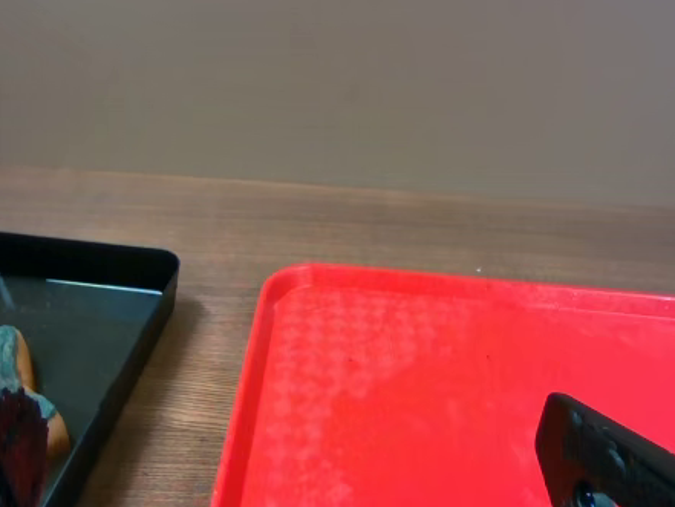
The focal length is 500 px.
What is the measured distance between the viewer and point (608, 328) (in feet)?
1.377

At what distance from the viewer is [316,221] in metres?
0.535

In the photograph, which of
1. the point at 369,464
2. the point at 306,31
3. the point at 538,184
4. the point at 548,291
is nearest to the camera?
the point at 369,464

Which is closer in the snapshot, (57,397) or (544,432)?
(544,432)

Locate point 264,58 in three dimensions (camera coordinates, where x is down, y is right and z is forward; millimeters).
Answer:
(-215, -82, 541)

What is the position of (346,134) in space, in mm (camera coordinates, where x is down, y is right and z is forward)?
(-141, 9, 590)

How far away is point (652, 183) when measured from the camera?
0.639 m

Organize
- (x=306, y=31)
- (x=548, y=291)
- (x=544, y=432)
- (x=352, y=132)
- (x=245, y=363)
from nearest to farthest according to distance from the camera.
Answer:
1. (x=544, y=432)
2. (x=245, y=363)
3. (x=548, y=291)
4. (x=306, y=31)
5. (x=352, y=132)

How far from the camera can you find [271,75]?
551mm

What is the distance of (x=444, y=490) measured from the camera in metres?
0.276

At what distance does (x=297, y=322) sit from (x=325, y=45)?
320 millimetres

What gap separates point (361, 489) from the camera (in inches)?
10.64

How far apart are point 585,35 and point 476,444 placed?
1.494 feet

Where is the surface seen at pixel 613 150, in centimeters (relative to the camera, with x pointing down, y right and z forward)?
(-12.2, 32.4, 61.5)

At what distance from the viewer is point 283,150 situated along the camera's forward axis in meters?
0.599

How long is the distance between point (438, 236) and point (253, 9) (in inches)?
12.16

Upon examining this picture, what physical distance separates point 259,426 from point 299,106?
387mm

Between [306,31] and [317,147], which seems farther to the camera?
[317,147]

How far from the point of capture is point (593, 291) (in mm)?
441

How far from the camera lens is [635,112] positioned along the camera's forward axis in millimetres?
591

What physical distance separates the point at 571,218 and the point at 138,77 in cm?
52.7

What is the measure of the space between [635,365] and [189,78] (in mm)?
506

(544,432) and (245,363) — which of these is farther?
(245,363)
